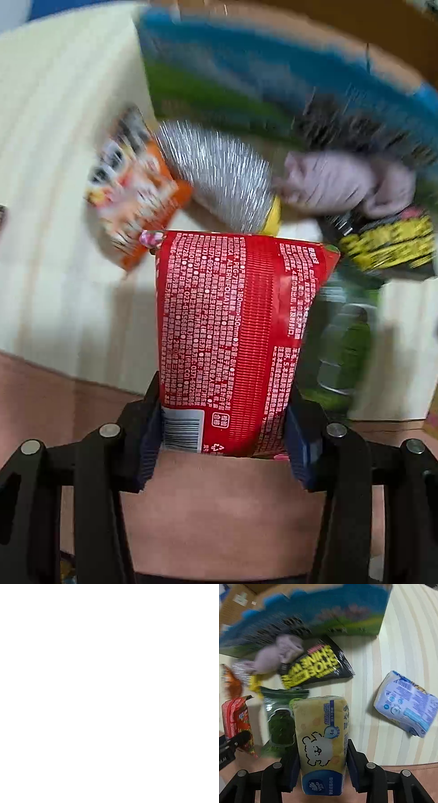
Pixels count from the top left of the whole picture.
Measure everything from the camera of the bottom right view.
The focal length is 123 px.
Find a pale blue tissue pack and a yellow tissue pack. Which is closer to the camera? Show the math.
Pale blue tissue pack: pixel (408, 705), depth ≈ 12.0 cm
Yellow tissue pack: pixel (322, 735), depth ≈ 8.6 cm
Depths: 8.6 < 12.0
Closer to the camera: yellow tissue pack
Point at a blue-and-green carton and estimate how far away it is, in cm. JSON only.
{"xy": [305, 619], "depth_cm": 13.1}
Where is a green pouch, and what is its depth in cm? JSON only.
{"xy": [280, 722], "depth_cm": 17.4}
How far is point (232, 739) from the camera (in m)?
0.154
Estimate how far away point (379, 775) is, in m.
0.061
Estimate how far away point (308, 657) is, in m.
0.171
